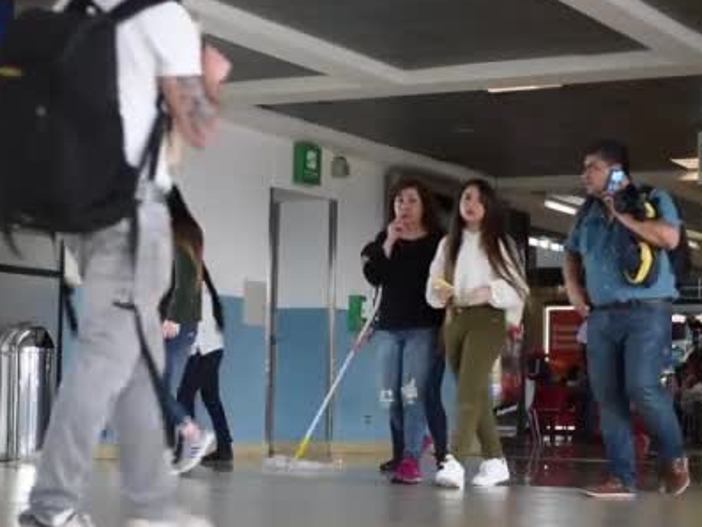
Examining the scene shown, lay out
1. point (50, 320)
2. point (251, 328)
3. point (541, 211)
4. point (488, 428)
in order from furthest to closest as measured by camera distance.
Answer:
point (541, 211)
point (251, 328)
point (50, 320)
point (488, 428)

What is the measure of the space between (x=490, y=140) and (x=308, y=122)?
2286mm

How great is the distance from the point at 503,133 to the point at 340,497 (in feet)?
32.0

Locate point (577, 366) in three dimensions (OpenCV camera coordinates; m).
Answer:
(3.53, 1.61, 24.86)

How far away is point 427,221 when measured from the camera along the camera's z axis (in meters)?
8.67

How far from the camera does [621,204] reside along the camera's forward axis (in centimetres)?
738

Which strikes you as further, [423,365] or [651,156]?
[651,156]

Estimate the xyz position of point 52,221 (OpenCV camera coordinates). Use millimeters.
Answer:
(-633, -88, 3346)

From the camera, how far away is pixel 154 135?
3.48 m

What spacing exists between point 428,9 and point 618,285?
4066 millimetres

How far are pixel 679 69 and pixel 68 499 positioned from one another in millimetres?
9769

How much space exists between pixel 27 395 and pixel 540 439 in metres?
11.0

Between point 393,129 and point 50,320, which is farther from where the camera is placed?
point 393,129

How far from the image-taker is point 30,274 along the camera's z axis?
1276cm

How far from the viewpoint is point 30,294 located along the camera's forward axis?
1276 centimetres

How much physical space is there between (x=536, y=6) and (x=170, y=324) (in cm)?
356

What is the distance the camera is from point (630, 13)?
10.6m

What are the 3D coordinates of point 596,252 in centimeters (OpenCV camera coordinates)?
(117, -5, 758)

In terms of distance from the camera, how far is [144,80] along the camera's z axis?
345 centimetres

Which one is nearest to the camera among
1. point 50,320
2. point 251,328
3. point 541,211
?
point 50,320

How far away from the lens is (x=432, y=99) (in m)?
14.1

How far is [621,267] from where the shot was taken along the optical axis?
7426mm

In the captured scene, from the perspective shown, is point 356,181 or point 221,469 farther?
point 356,181
